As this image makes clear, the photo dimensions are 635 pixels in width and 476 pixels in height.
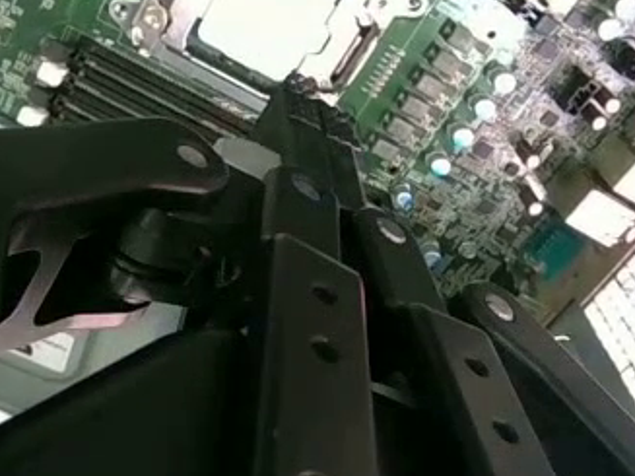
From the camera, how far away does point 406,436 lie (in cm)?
9.0

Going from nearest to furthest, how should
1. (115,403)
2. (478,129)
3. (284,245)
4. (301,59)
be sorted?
(115,403) < (284,245) < (301,59) < (478,129)

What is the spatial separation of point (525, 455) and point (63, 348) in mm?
166

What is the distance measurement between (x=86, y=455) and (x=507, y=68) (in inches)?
10.42

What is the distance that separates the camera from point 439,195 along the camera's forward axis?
0.329 metres

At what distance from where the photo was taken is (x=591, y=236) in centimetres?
30.8

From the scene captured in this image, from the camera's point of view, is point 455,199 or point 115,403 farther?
point 455,199

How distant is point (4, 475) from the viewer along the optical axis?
6.1 centimetres

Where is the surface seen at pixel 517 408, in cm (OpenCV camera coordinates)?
(2.3, 1.9, 9.1)

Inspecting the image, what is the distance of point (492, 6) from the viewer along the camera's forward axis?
0.286m

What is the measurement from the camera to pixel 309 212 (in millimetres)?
115

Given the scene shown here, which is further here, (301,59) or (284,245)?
(301,59)

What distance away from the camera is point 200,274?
11.1 centimetres

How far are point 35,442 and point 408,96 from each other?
0.251 m

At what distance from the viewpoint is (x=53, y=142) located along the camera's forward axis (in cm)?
9.7

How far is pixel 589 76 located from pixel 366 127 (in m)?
0.087

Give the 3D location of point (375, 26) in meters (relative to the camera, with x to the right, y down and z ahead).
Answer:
(0.021, -0.078, 0.284)

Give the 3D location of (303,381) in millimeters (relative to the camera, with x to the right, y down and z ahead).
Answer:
(-1, 14, 77)

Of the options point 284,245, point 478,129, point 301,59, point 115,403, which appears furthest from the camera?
point 478,129

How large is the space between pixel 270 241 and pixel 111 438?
36mm

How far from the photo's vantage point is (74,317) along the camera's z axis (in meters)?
0.101

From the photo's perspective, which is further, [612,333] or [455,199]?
[455,199]
